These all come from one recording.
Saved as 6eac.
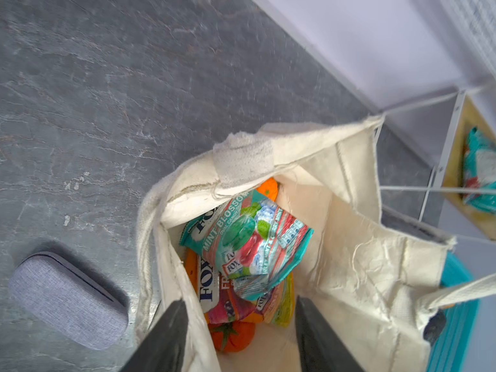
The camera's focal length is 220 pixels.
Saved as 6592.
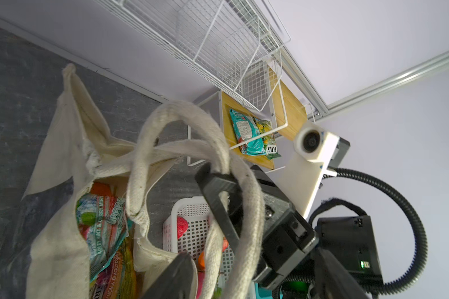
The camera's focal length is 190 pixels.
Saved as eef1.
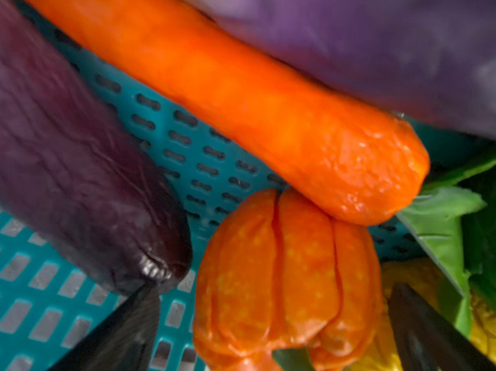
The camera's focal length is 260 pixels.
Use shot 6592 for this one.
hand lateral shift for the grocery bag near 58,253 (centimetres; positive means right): -18
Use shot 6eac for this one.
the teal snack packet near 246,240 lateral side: right
